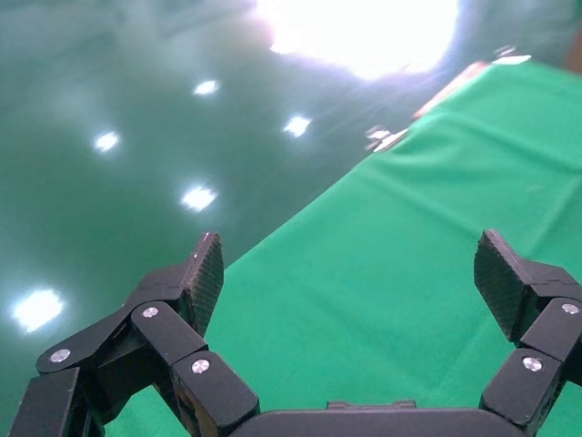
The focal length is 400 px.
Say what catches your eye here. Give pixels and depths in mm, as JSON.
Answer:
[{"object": "green cloth", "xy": [351, 272], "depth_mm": 559}]

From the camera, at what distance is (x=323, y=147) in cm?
74.1

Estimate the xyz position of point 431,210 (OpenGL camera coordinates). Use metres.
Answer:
(0.231, 0.013, -0.634)

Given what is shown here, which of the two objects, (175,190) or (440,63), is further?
(440,63)

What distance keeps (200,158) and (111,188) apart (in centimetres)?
15.3

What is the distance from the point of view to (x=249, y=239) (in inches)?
23.92

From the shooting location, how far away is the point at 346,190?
665 millimetres

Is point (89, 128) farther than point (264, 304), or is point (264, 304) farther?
point (89, 128)

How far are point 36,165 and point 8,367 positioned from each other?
1.209ft

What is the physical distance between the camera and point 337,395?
45.6cm

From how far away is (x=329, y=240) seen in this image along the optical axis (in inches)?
23.49

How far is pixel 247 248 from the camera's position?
1.951 feet

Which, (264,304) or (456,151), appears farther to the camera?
(456,151)

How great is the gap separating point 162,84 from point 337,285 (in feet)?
1.990

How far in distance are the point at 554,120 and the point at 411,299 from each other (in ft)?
1.846

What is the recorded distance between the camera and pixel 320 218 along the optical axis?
62.6 centimetres

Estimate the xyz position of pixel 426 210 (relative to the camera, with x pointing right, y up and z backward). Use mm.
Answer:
(223, 13, -633)

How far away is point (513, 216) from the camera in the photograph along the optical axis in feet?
2.056
